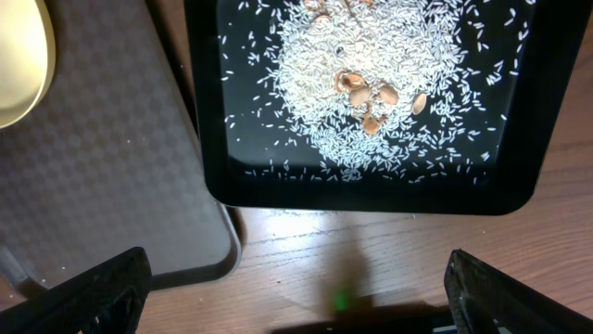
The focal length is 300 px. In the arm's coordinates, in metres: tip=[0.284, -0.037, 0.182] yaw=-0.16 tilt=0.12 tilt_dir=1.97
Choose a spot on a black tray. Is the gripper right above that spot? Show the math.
Black tray: pixel (523, 98)
Going straight down, the gripper lands at: (308, 136)
Error right in the image ~ 0.176 m
Error up in the image ~ 0.039 m
Image right, in the arm's axes = (cos(yaw), sin(yaw)) = (cos(-0.16), sin(-0.16)) = (0.987, -0.159)
Image up, in the arm's axes = (-sin(yaw), cos(yaw)) = (0.159, 0.987)
Move = error right * image right + error up * image up = 0.176 * (0.987, -0.159) + 0.039 * (0.159, 0.987) = (0.180, 0.011) m
Goal = tip + move = (0.284, -0.037) + (0.180, 0.011) = (0.464, -0.026) m
Length of the move = sqrt(0.180**2 + 0.011**2) = 0.180 m
Lined up (within 0.02 m)? 0.180 >= 0.02, so no
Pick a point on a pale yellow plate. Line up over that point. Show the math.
Pale yellow plate: pixel (28, 42)
Going straight down, the gripper lands at: (308, 136)
Error right in the image ~ -0.252 m
Error up in the image ~ 0.080 m
Image right, in the arm's axes = (cos(yaw), sin(yaw)) = (cos(-0.16), sin(-0.16)) = (0.987, -0.159)
Image up, in the arm's axes = (-sin(yaw), cos(yaw)) = (0.159, 0.987)
Move = error right * image right + error up * image up = -0.252 * (0.987, -0.159) + 0.080 * (0.159, 0.987) = (-0.236, 0.119) m
Goal = tip + move = (0.284, -0.037) + (-0.236, 0.119) = (0.048, 0.082) m
Length of the move = sqrt((-0.236)**2 + 0.119**2) = 0.264 m
Lined up before the move (within 0.02 m)? 0.264 >= 0.02, so no
